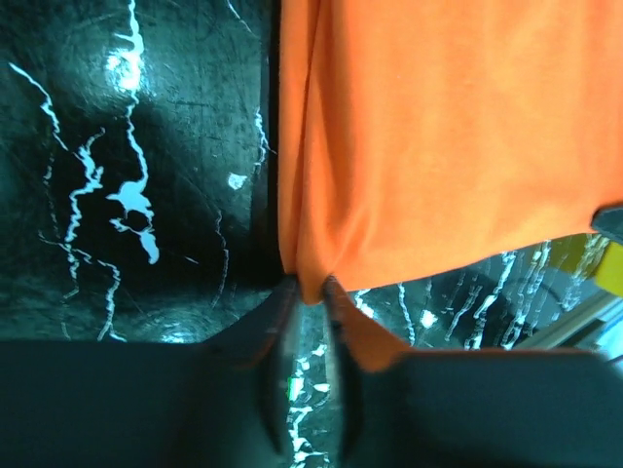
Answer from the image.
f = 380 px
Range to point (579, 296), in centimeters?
39.6 centimeters
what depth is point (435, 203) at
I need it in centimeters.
15.8 centimeters
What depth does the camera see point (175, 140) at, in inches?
4.2 inches
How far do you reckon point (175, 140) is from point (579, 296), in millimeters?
441 millimeters
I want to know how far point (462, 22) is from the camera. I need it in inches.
5.4 inches
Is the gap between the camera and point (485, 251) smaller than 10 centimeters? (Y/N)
N
